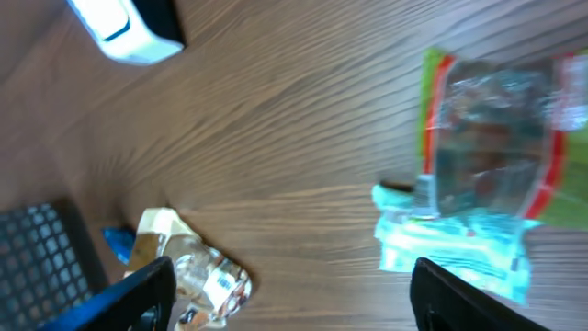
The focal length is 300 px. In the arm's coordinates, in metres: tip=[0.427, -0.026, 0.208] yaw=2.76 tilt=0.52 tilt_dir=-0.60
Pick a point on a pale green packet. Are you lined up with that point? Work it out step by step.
Pale green packet: pixel (472, 243)
Where the gripper would land: (407, 137)
Gap right in the picture ~ 0.068 m
Gap up in the picture ~ -0.086 m
Picture right, in the arm's axes = (cos(yaw), sin(yaw)) = (cos(2.76), sin(2.76)) = (-0.928, 0.372)
Picture up, in the arm's axes = (-sin(yaw), cos(yaw)) = (-0.372, -0.928)
Move = gap right * picture right + gap up * picture up = 0.068 * (-0.928, 0.372) + (-0.086) * (-0.372, -0.928) = (-0.031, 0.105) m
New position = tip + move = (0.427, -0.026) + (-0.031, 0.105) = (0.396, 0.079) m
Length of the move = sqrt((-0.031)**2 + 0.105**2) = 0.109 m
Lined up (within 0.02 m)? 0.109 >= 0.02, so no
